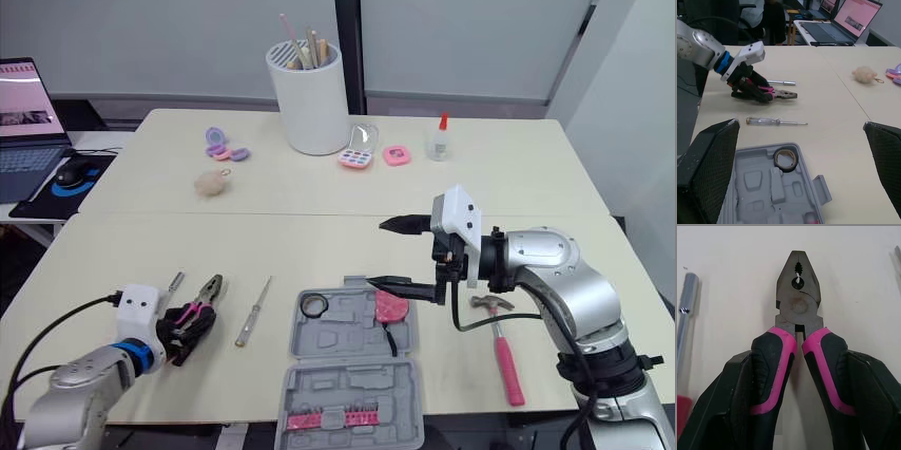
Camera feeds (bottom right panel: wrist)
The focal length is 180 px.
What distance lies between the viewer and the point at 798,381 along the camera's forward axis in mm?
104

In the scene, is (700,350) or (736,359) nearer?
(736,359)

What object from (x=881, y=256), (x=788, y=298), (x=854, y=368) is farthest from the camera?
(x=881, y=256)

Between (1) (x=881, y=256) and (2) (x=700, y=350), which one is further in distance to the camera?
(1) (x=881, y=256)

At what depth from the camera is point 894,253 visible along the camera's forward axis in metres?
0.152

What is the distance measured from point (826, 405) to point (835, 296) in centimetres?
8.0

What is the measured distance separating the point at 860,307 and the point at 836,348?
56 millimetres

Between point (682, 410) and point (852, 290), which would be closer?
point (682, 410)

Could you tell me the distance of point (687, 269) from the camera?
5.73 inches

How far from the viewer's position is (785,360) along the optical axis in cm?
9.0

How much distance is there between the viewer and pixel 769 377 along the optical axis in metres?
0.083

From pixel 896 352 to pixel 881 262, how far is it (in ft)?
0.251

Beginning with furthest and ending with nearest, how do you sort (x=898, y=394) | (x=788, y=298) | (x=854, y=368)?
(x=788, y=298) > (x=854, y=368) > (x=898, y=394)

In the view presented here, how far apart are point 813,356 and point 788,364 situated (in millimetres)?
14

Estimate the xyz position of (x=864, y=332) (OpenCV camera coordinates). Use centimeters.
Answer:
(5.0, -0.4, 12.3)

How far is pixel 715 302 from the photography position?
0.133 metres

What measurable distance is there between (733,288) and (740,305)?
0.055ft

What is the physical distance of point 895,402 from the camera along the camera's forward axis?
0.195 ft

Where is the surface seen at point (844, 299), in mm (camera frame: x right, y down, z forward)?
(40, -28, 134)

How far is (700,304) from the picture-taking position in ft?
0.432

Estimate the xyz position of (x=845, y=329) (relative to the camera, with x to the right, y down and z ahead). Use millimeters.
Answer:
(37, -6, 123)

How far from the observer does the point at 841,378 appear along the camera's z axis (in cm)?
8.6
